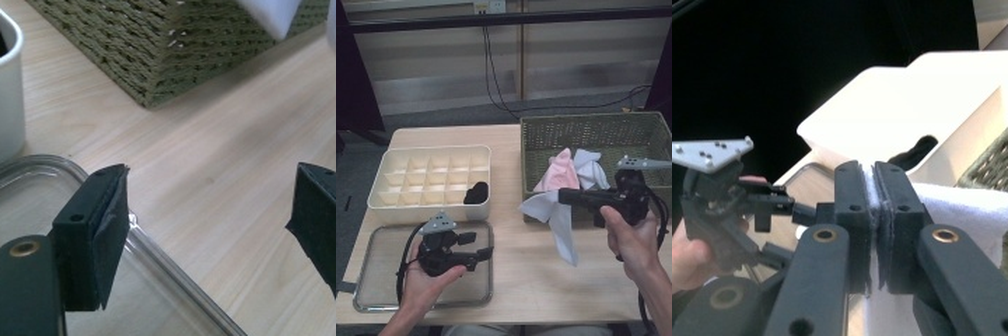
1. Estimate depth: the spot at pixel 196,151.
242 mm
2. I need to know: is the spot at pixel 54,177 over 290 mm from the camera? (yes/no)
No
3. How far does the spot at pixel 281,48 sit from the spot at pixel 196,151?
219 mm
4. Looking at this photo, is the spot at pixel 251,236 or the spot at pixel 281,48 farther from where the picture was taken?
The spot at pixel 281,48
